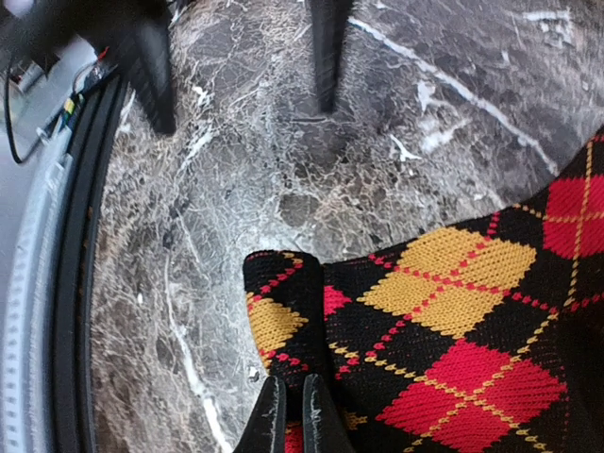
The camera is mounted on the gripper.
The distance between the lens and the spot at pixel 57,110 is 31.2 cm.
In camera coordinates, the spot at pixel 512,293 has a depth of 7.7 cm.
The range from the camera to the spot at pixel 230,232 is 14.1 cm.
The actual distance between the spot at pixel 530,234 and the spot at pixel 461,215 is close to 2.9 cm.
